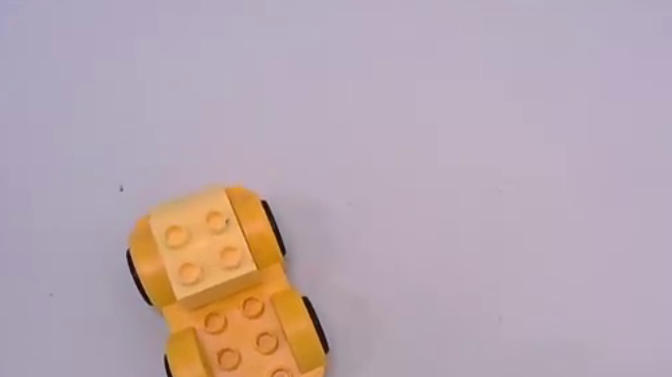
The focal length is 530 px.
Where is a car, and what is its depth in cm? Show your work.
Position in the image: (247, 346)
Edge pixels: (168, 327), (286, 275)
Apparent size = sqrt((286 - 168)^2 + (327 - 275)^2) = 129 px
Physical size ≈ 5.0 cm
Distance from the camera = focal length * physical size / apparent size = 530 * 5.0 / 129 = 20.5 cm
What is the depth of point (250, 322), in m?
0.212
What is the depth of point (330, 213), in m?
0.255
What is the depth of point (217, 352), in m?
0.204
